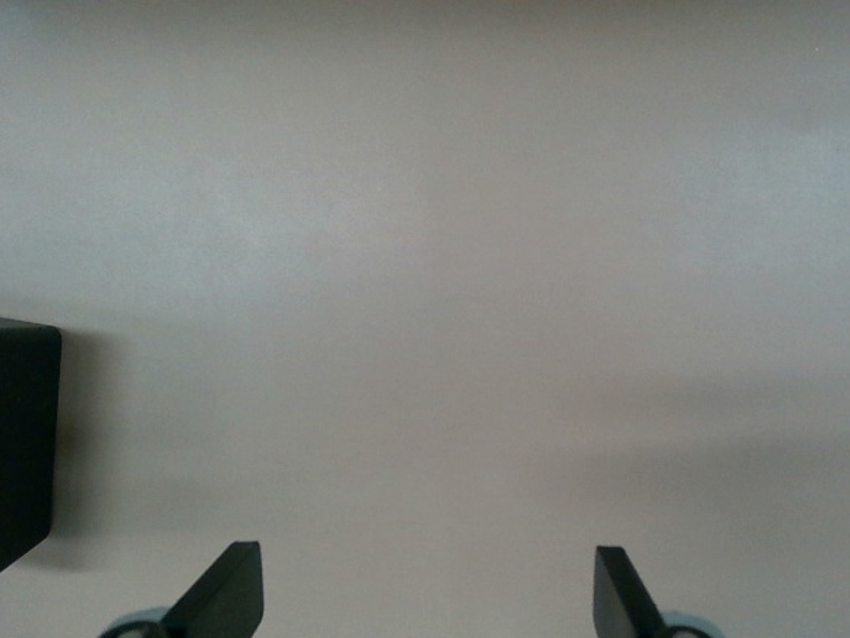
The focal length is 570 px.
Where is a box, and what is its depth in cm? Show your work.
Position in the image: (27, 441)
Edge pixels: (31, 324), (31, 549)
Apparent span = 549 - 324 = 225 px
True span ≈ 21.6 cm
Depth = focal length × true span / apparent span = 570 × 21.6 / 225 = 54.7 cm
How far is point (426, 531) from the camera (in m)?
0.57
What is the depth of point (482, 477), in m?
0.57
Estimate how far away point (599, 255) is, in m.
0.54
